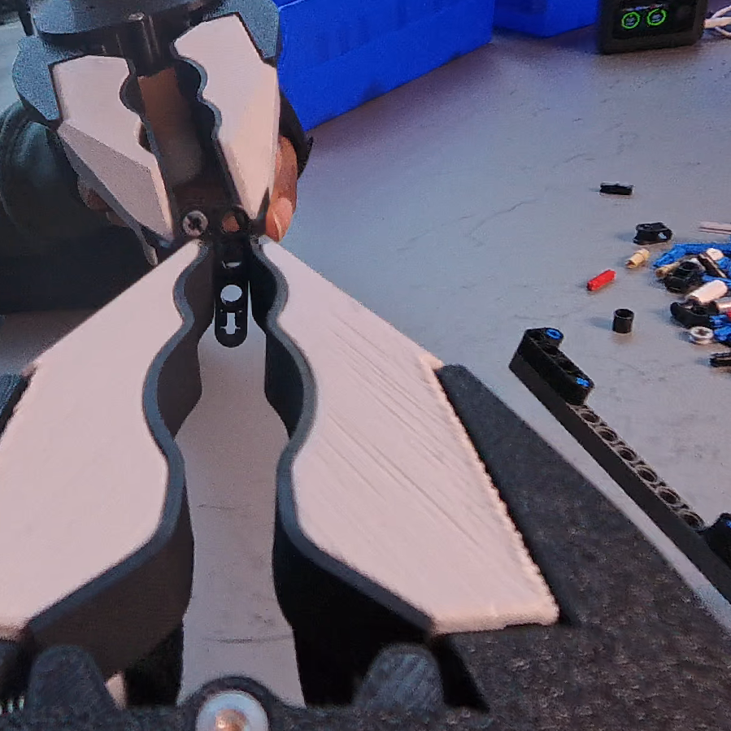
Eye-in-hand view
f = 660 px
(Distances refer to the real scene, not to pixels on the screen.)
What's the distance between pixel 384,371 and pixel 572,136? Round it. 16 in
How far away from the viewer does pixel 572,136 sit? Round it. 18 in
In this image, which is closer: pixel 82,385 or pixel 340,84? Pixel 82,385
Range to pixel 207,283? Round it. 5 in
